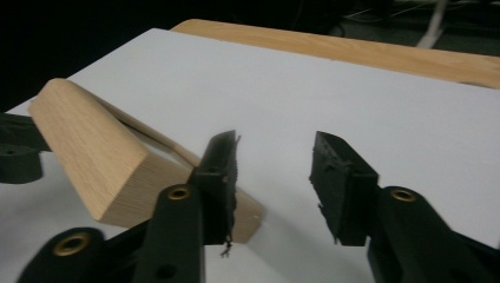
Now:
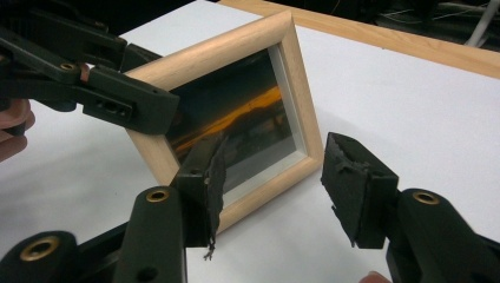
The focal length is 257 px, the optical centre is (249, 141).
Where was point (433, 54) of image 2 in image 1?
[382, 59]
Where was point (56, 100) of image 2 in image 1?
moved
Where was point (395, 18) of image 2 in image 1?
[357, 18]
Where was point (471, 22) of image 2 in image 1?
[428, 15]
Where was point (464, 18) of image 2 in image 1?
[421, 11]
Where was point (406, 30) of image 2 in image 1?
[369, 28]
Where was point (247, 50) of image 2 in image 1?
moved
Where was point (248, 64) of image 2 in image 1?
moved
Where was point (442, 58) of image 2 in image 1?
[391, 62]
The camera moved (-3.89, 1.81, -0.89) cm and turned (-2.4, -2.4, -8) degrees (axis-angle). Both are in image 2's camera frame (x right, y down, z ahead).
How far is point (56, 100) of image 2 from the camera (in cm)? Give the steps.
Same point in image 1: it moved, so can't triangulate
Estimated depth ≈ 10.9 cm
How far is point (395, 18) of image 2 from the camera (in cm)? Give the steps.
Same point in image 1: (357, 18)
Lens distortion: small
With the camera's turn undone = (357, 18) rotated by (2.4, 2.4, 8) degrees = (390, 20)
Parallax in x = 390 − 395 = -5 px, too small to triangulate
Estimated depth ≈ 161.7 cm
